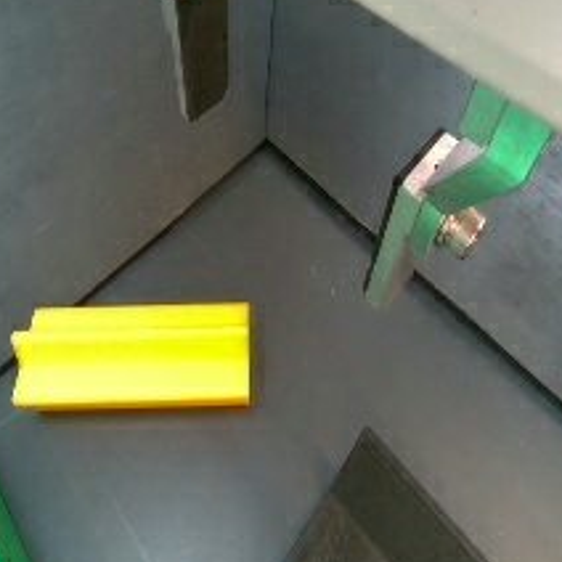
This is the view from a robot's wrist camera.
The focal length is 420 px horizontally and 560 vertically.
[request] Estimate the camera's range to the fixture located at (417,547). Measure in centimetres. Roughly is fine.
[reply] 24cm
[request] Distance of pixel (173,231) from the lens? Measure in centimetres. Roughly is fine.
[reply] 36cm
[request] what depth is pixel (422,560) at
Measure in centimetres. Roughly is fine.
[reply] 24cm
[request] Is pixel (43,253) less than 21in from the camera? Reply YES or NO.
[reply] YES
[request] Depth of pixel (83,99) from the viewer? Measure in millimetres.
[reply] 308mm
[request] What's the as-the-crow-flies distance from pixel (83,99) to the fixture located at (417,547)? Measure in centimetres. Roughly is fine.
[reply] 32cm
